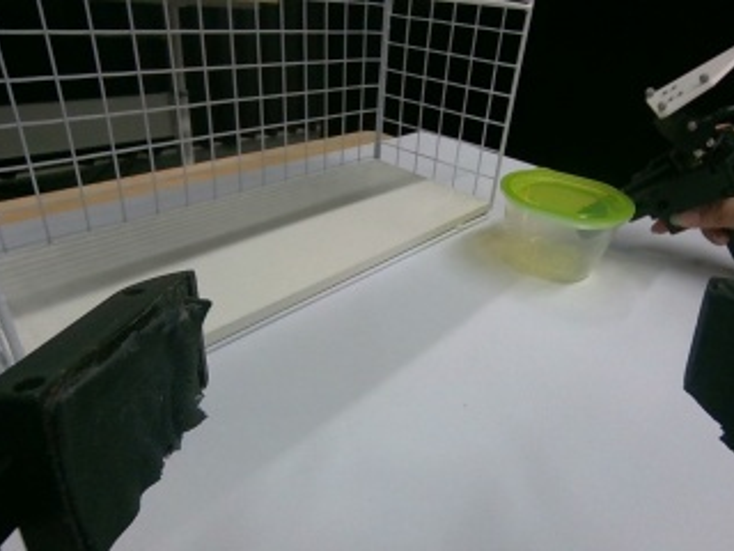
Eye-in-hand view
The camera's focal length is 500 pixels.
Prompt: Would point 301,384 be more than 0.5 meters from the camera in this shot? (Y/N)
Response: N

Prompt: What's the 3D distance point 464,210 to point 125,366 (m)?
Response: approximately 0.415 meters

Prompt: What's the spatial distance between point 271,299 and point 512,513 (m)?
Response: approximately 0.181 meters

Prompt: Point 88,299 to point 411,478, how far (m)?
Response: approximately 0.209 meters

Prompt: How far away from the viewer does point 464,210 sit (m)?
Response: approximately 0.459 meters

